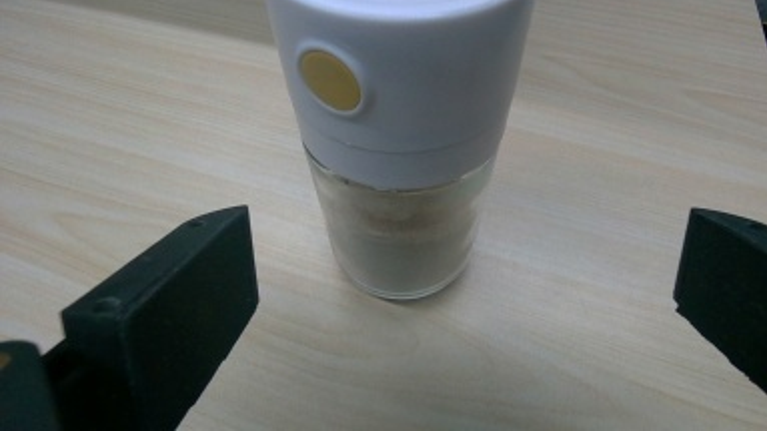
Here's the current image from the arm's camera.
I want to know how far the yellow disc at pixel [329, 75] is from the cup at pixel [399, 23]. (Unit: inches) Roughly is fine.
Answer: 1 inch
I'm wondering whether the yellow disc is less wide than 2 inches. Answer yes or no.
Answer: yes
